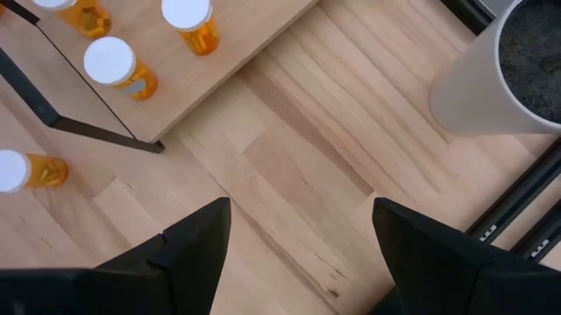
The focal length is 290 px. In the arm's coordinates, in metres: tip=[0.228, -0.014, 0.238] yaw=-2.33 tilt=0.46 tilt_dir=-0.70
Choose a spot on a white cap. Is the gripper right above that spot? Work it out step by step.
White cap: pixel (110, 59)
Where the gripper would land: (293, 194)
Offset right in the image ≈ -0.171 m
Offset up in the image ≈ 0.125 m
Image right, in the arm's axes = (cos(yaw), sin(yaw)) = (cos(-2.33), sin(-2.33)) = (-0.688, -0.725)
Image up, in the arm's axes = (-sin(yaw), cos(yaw)) = (0.725, -0.688)
Move = offset right * image right + offset up * image up = -0.171 * (-0.688, -0.725) + 0.125 * (0.725, -0.688) = (0.208, 0.038) m
New position = tip + move = (0.228, -0.014) + (0.208, 0.038) = (0.436, 0.024) m
Distance to move = sqrt(0.208^2 + 0.038^2) = 0.211 m
Lined up (within 0.02 m)? 0.211 >= 0.02, so no
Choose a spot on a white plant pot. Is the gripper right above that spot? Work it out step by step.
White plant pot: pixel (476, 108)
Where the gripper would land: (293, 194)
Offset right in the image ≈ 0.183 m
Offset up in the image ≈ 0.089 m
Image right, in the arm's axes = (cos(yaw), sin(yaw)) = (cos(-2.33), sin(-2.33)) = (-0.688, -0.725)
Image up, in the arm's axes = (-sin(yaw), cos(yaw)) = (0.725, -0.688)
Move = offset right * image right + offset up * image up = 0.183 * (-0.688, -0.725) + 0.089 * (0.725, -0.688) = (-0.061, -0.194) m
New position = tip + move = (0.228, -0.014) + (-0.061, -0.194) = (0.167, -0.208) m
Distance to move = sqrt((-0.061)^2 + (-0.194)^2) = 0.203 m
Lined up (within 0.02 m)? 0.203 >= 0.02, so no
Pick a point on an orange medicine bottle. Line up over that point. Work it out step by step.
Orange medicine bottle: pixel (188, 13)
Where the gripper would land: (293, 194)
Offset right in the image ≈ -0.100 m
Offset up in the image ≈ 0.170 m
Image right, in the arm's axes = (cos(yaw), sin(yaw)) = (cos(-2.33), sin(-2.33)) = (-0.688, -0.725)
Image up, in the arm's axes = (-sin(yaw), cos(yaw)) = (0.725, -0.688)
Move = offset right * image right + offset up * image up = -0.100 * (-0.688, -0.725) + 0.170 * (0.725, -0.688) = (0.192, -0.044) m
New position = tip + move = (0.228, -0.014) + (0.192, -0.044) = (0.420, -0.058) m
Distance to move = sqrt(0.192^2 + (-0.044)^2) = 0.197 m
Already lined up (within 0.02 m)? 0.197 >= 0.02, so no
